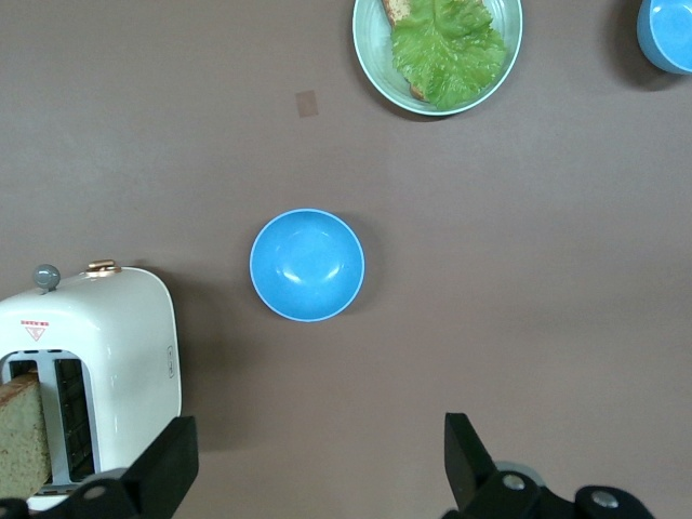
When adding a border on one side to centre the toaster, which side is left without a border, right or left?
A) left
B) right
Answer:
B
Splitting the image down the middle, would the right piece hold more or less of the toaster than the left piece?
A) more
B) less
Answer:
B
